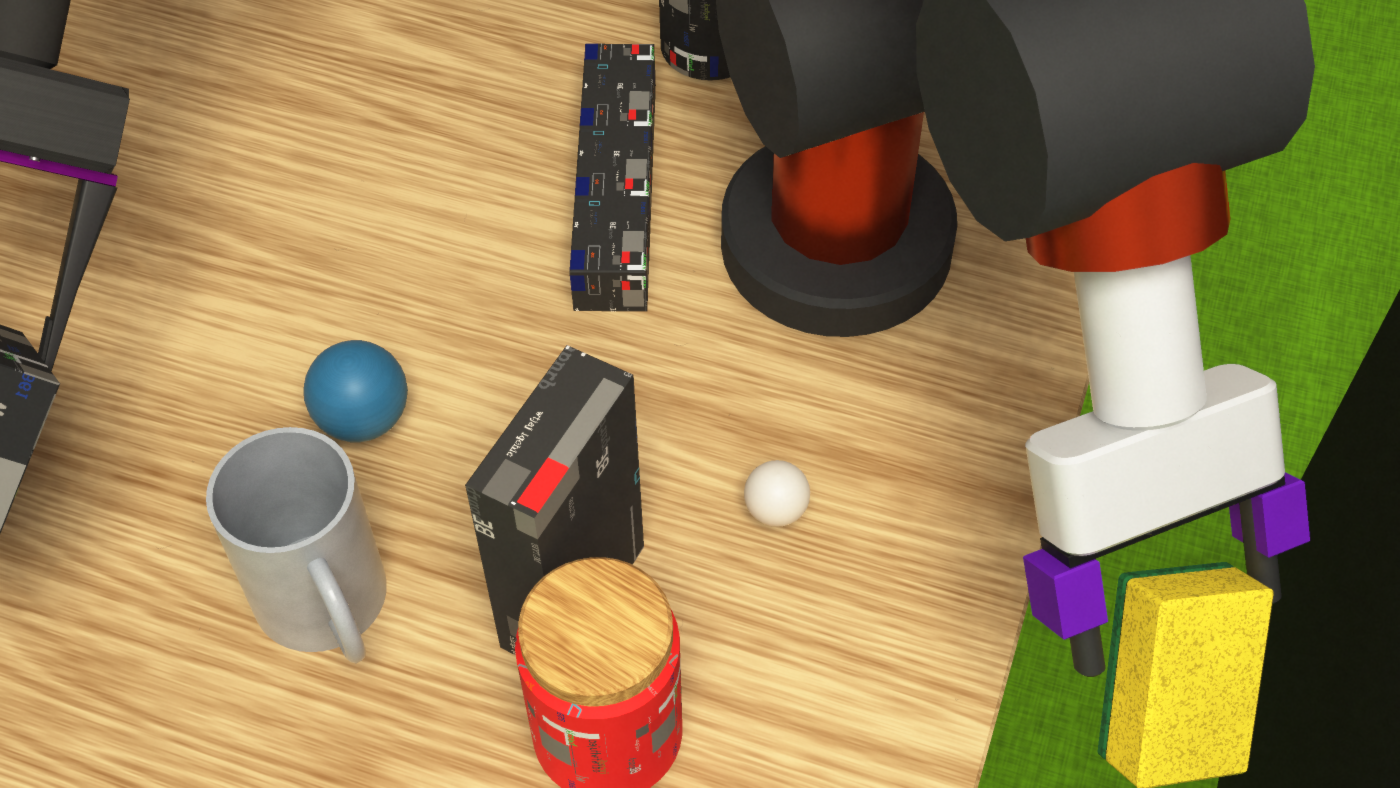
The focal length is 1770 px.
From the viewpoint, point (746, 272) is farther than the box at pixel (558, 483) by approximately 237 millimeters.
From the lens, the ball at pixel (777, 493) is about 940 millimeters away.
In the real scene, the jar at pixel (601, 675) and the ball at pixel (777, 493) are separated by 193 millimeters, point to point.
